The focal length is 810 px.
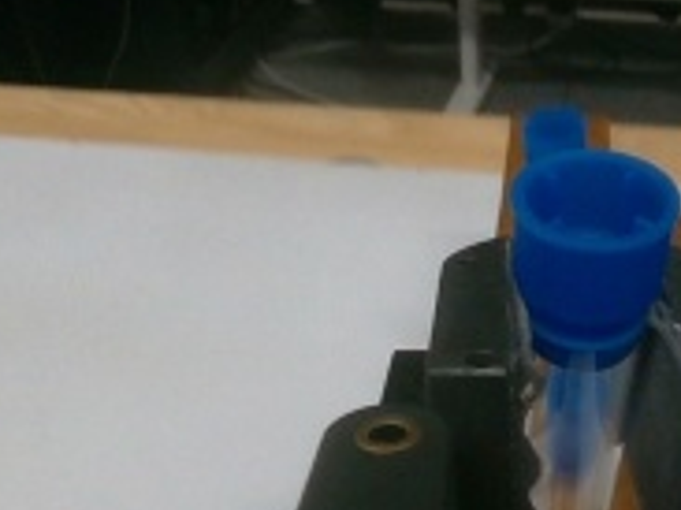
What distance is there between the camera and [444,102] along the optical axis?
5.990 feet

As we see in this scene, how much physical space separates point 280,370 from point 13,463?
3.75 inches

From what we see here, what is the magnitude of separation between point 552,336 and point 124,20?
65.53 inches

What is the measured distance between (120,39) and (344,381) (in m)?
1.468

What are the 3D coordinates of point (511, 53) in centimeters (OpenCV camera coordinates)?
(42.9, -50.0, 197.3)

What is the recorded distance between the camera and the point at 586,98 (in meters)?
1.763

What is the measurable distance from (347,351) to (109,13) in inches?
56.95

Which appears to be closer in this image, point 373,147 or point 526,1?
point 373,147

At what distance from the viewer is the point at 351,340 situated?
1.076 feet

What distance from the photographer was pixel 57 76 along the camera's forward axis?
1.659 metres

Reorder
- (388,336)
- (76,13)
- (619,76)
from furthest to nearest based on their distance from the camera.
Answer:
(619,76)
(76,13)
(388,336)

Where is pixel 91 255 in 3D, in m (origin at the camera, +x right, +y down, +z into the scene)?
(-0.111, 0.000, 0.400)

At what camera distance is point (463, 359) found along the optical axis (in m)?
0.076

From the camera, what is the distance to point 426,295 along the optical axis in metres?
0.344

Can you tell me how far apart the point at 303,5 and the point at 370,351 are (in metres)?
2.130

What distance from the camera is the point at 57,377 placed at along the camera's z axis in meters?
0.335

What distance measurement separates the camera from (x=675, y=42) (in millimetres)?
1938

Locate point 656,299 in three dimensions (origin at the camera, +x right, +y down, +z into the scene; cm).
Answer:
(3.3, 0.5, 8.0)

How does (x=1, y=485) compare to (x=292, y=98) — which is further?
(x=292, y=98)

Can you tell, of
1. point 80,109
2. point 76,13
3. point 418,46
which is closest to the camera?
point 80,109

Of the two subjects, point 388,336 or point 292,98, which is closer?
point 388,336

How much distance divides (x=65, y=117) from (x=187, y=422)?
0.323 metres

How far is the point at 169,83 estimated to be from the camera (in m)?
1.760
